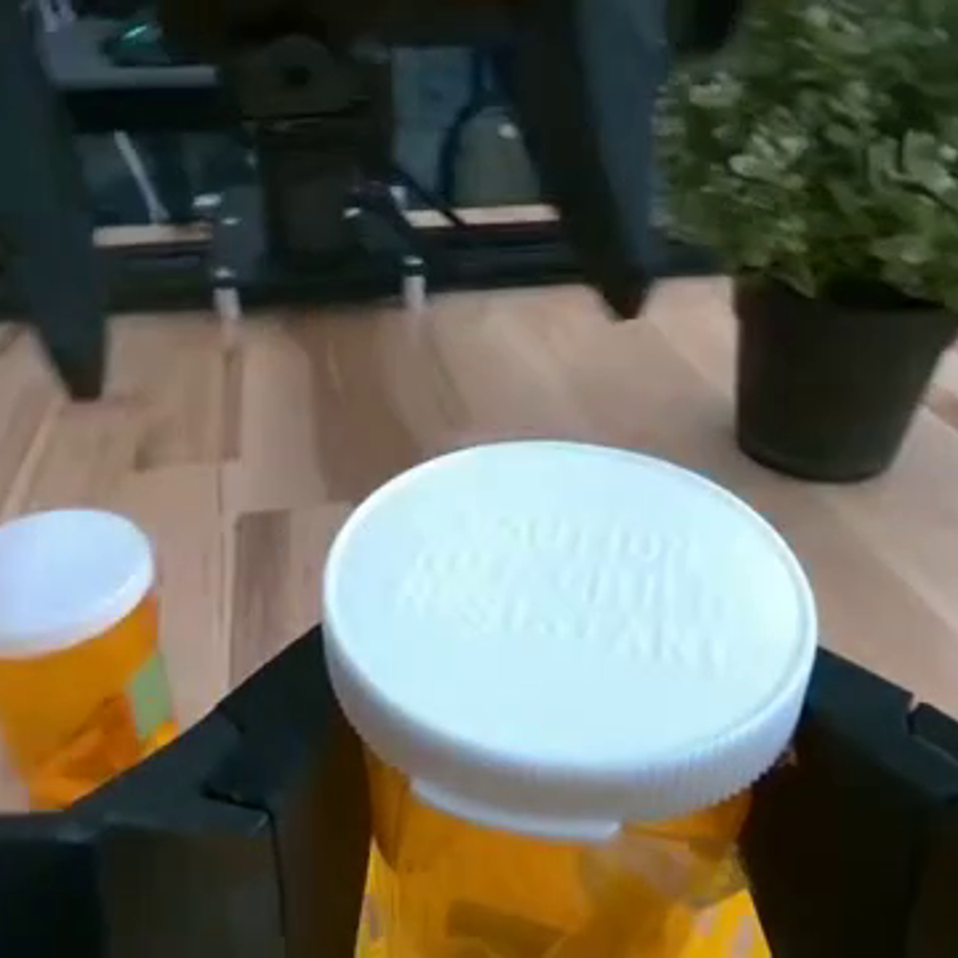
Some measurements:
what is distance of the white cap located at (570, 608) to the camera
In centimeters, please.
7.4 centimeters
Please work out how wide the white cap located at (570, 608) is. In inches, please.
1.6 inches
